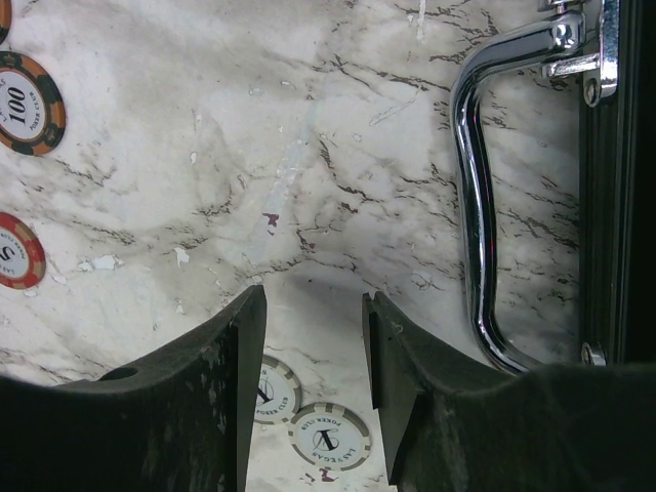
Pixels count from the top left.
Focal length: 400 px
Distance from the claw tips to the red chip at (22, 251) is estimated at 5.9 in.
